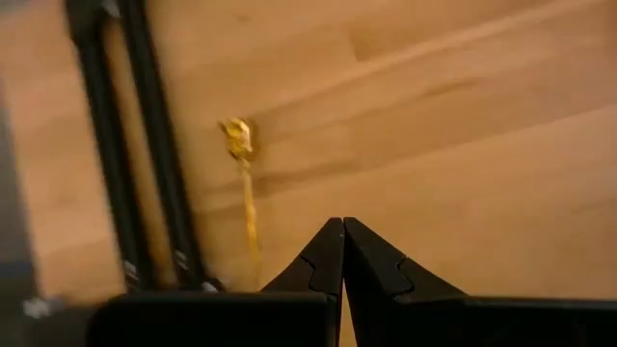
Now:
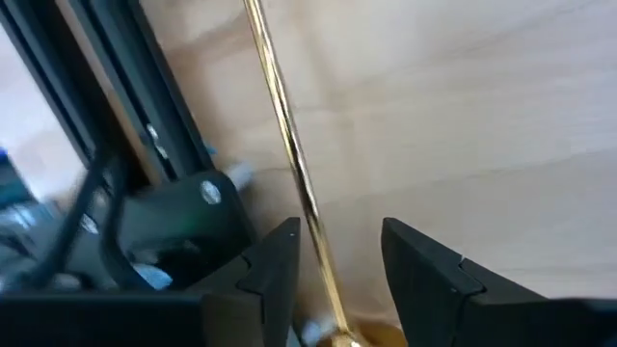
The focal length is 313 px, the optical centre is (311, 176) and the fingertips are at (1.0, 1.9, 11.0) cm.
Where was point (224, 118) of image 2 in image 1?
[220, 251]
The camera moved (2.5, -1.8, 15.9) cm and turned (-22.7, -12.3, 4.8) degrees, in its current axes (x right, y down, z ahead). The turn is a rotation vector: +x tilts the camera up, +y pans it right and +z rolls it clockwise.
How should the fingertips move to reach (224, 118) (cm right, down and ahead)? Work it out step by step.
In image 1: (220, 251)
Lens distortion: small
Corrected for the turn = (220, 251) rotated by (22.7, 12.3, -4.8) degrees = (292, 129)
Disparity in x = 292 − 224 = 68 px
Pixels from centre = 292 − 311 = -19 px
Depth = (focal length × move right − pixels from centre × move ahead) / disparity = (313 × 2.5 − (-19) × 15.9) / 68 = (782.5 − (-302.1)) / 68 = 1084.6 / 68 = 15.9 cm
Right of the camera = (x − centre x) × depth / focal length = (224 − 311) × 15.9 / 313 = -4.4 cm
Down from the camera = (y − centre y) × depth / focal length = (118 − 176) × 15.9 / 313 = -2.9 cm
Offset = (right, down, depth) − fingertips = (-4.4, -2.9, 15.9) − (1.0, 1.9, 11.0) = (-5.4, -4.8, 4.9) cm
Between the fingers? no
